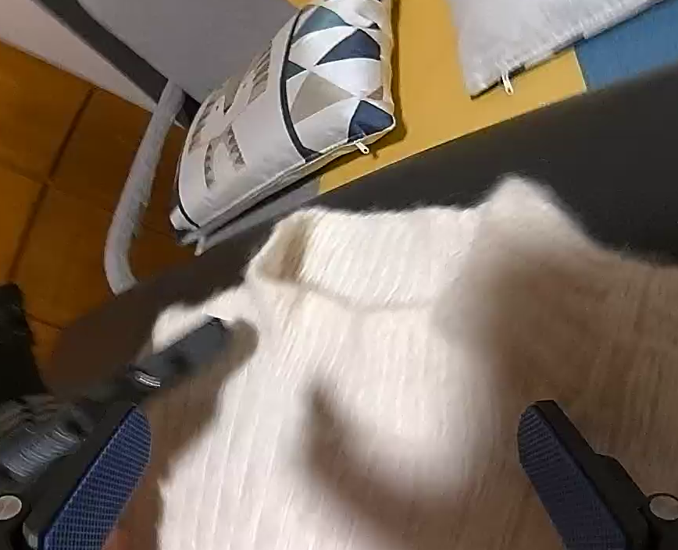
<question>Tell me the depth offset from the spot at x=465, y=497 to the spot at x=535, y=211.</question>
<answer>2.3cm.</answer>
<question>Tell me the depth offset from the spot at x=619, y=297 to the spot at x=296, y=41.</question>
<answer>48.2cm.</answer>
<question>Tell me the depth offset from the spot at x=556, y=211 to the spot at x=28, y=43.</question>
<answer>99.8cm.</answer>
